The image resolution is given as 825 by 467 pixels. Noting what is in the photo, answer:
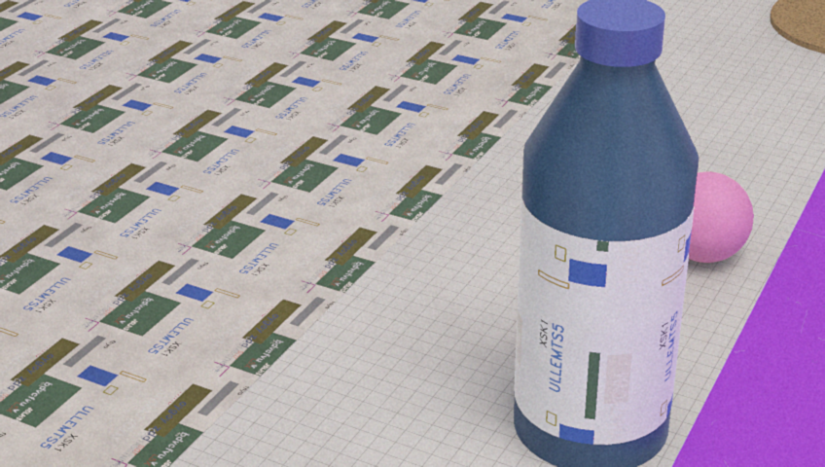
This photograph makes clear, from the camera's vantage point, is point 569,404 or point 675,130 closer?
point 675,130

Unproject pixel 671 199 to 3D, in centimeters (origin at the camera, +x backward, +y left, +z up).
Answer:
(-49.7, -9.0, 1.2)

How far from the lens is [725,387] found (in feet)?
1.97

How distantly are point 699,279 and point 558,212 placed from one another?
0.622ft

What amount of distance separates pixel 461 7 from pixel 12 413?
158.0 cm

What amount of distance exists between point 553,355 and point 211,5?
2817 millimetres

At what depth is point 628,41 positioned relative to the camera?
0.48 metres

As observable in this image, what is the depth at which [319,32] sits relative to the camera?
122.63 inches

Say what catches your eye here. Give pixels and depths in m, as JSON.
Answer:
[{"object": "ball", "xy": [719, 218], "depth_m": 0.654}]

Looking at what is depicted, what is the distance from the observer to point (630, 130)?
0.49 m

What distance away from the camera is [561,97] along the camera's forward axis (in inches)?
19.75

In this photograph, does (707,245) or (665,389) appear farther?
(707,245)

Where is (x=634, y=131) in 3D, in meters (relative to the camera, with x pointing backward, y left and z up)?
(-0.488, -0.076, 0.035)

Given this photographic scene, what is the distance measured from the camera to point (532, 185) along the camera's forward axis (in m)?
0.51

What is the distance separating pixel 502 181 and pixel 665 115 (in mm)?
258

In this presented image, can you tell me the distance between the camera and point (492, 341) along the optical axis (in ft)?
2.07

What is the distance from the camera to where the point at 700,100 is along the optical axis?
0.83m

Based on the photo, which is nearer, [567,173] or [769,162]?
[567,173]
